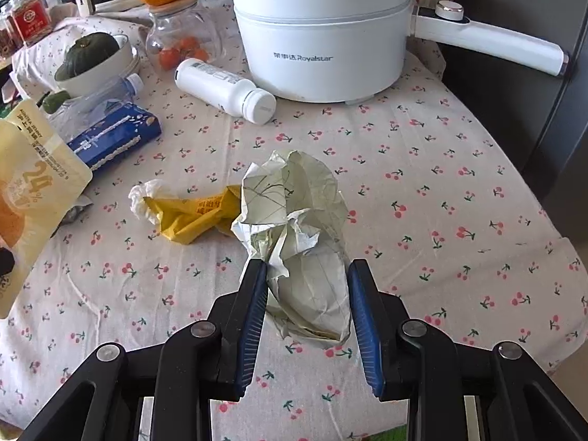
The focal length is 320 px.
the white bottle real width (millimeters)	47
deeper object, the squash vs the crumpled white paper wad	squash
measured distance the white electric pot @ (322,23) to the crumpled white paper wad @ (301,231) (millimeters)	254
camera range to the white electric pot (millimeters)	291
